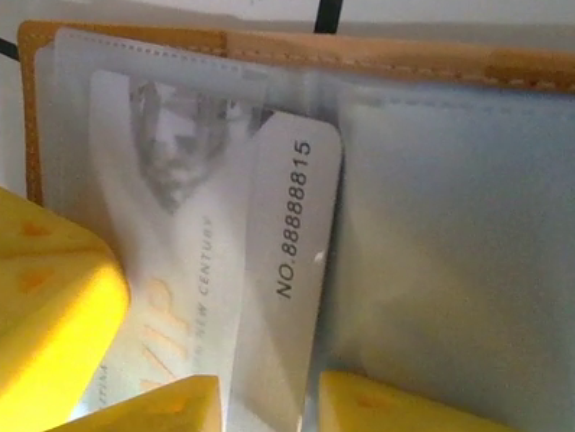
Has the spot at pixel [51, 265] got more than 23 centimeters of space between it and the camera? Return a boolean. false
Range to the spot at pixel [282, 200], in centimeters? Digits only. 8.7
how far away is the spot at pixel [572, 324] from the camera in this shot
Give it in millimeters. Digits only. 70
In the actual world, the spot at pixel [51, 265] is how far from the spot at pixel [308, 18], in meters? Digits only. 0.060
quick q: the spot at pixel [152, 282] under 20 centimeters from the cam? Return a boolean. true
